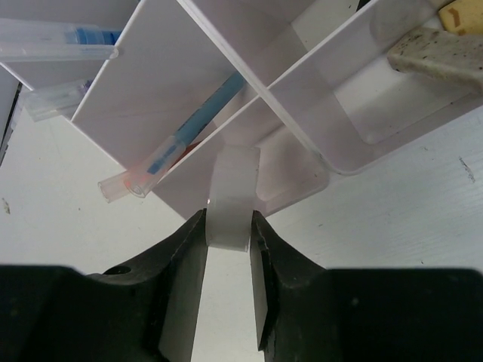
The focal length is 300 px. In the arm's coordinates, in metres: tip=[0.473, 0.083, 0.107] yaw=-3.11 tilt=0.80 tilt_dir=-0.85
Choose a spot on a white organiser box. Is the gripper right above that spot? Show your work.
White organiser box: pixel (324, 107)
Spot straight below the gripper: (299, 179)
Gap right in the image ≈ 0.029 m
Gap up in the image ≈ 0.054 m
Image right, in the arm's axes = (cos(yaw), sin(yaw)) = (cos(-3.11), sin(-3.11)) = (-1.000, -0.032)
Image up, in the arm's axes = (-sin(yaw), cos(yaw)) = (0.032, -1.000)
Move = gap right * image right + gap up * image up = 0.029 * (-1.000, -0.032) + 0.054 * (0.032, -1.000) = (-0.027, -0.055) m
New position = tip + move = (0.473, 0.083) + (-0.027, -0.055) = (0.446, 0.028) m
Length of the move = sqrt((-0.027)^2 + (-0.055)^2) = 0.061 m
Lined up (within 0.02 m)? 0.061 >= 0.02, so no
